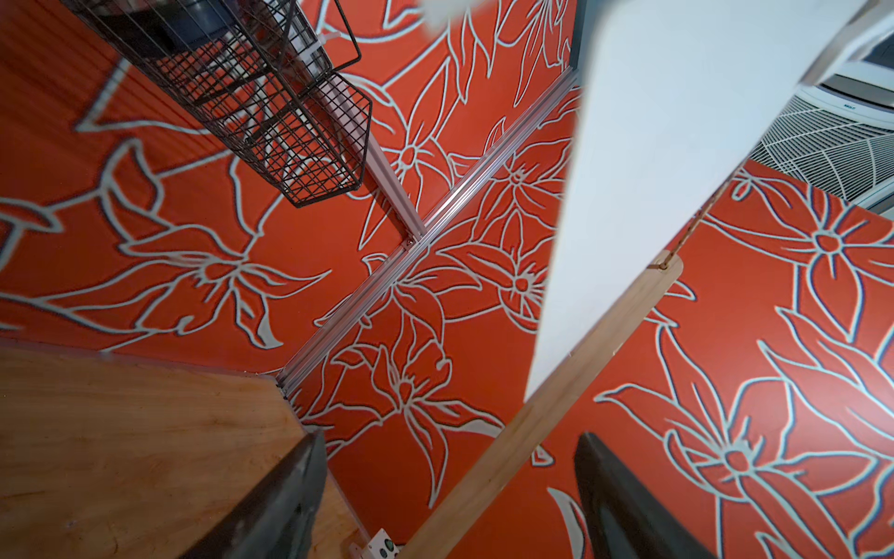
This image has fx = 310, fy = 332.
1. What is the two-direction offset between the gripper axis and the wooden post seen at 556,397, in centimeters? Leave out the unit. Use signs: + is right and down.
[8.7, 11.8]
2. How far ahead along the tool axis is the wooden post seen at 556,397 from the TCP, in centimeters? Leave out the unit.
12.7
